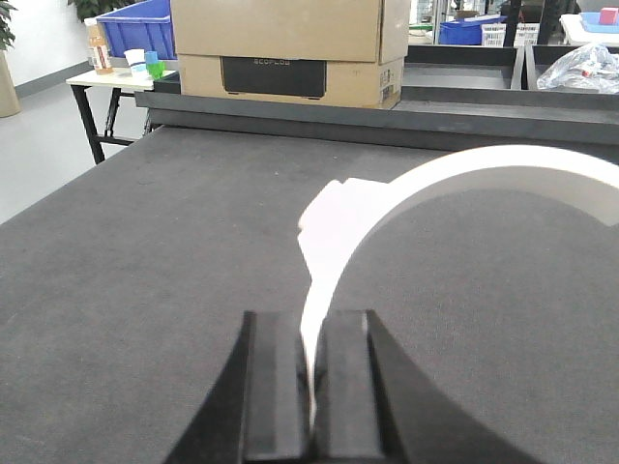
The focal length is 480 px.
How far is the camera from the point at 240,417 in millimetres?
79

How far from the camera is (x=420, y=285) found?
612 millimetres

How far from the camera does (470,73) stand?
64.95 inches

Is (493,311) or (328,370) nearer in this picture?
(328,370)

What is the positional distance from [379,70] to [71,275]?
26.35 inches

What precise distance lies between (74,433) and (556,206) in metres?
0.71

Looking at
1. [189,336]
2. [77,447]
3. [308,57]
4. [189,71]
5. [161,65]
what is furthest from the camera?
[161,65]

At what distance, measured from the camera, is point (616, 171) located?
0.385 ft

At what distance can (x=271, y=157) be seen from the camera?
975 mm

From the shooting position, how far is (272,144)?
1033 millimetres

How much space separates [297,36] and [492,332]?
2.272 feet

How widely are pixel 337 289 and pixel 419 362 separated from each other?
14.8cm

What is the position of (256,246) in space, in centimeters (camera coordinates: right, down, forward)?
(-7.8, 4.4, 70.6)

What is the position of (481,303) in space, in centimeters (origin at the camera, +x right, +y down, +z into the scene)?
(20.8, 10.5, 58.0)

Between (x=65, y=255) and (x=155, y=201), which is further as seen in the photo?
(x=155, y=201)

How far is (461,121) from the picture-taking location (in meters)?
0.92

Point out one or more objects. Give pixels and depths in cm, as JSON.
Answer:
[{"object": "cardboard box", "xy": [291, 43], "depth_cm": 97.8}, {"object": "white curved PVC pipe", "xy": [484, 167], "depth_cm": 11.9}]

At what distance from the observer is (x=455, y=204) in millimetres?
780
